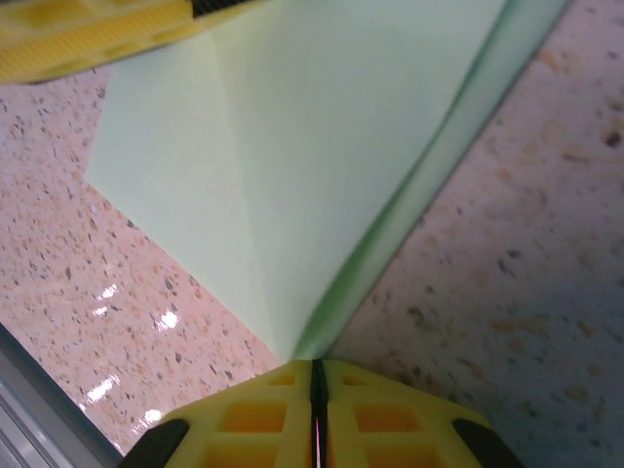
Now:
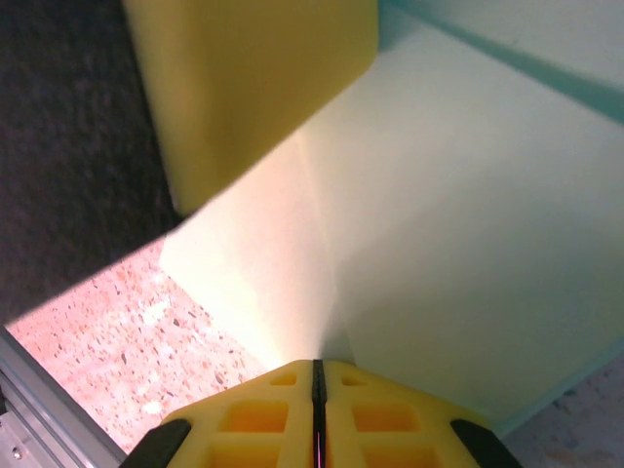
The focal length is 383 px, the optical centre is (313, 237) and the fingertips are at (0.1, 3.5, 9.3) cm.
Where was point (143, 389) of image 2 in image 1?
[86, 306]
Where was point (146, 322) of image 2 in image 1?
[98, 227]
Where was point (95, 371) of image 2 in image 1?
[34, 293]
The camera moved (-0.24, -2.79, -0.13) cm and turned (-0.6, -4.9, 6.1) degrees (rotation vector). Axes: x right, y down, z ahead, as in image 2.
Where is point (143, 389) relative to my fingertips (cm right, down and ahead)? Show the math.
Same point in image 1: (86, 306)
Lens distortion: small
With the camera's turn undone = (86, 306) rotated by (0.6, 4.9, -6.1) degrees = (136, 320)
Disparity in y = 320 - 389 = -69 px
Pixels from centre = 320 - 237 = 83 px
Depth = (focal length * move down - pixels from centre * move ahead) / disparity = (383 * (-2.79) - 83 * (-0.13)) / (-69) = (-1068.57 - (-10.79)) / (-69) = -1057.78 / (-69) = 15.3 cm
Right of the camera = (x - centre x) * depth / focal length = (143 - 313) * 15.3 / 383 = -6.8 cm
Down from the camera = (y - centre y) * depth / focal length = (389 - 237) * 15.3 / 383 = 6.1 cm
From the fingertips = (right, down, depth) - fingertips = (-6.8, 6.1, 15.3) - (0.1, 3.5, 9.3) = (-6.9, 2.6, 6.0) cm
If I closed now, would that point be between the fingertips? no
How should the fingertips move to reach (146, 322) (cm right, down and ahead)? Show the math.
Same point in image 1: (98, 227)
Lens distortion: small
With the camera's turn undone = (98, 227) rotated by (0.6, 4.9, -6.1) degrees = (139, 244)
Disparity in y = 244 - 322 = -78 px
Pixels from centre = 244 - 237 = 7 px
Depth = (focal length * move down - pixels from centre * move ahead) / disparity = (383 * (-2.79) - 7 * (-0.13)) / (-78) = (-1068.57 - (-0.91)) / (-78) = -1067.66 / (-78) = 13.7 cm
Right of the camera = (x - centre x) * depth / focal length = (146 - 313) * 13.7 / 383 = -6.0 cm
Down from the camera = (y - centre y) * depth / focal length = (322 - 237) * 13.7 / 383 = 3.0 cm
From the fingertips = (right, down, depth) - fingertips = (-6.0, 3.0, 13.7) - (0.1, 3.5, 9.3) = (-6.1, -0.5, 4.4) cm
If I closed now, would that point be between the fingertips? no
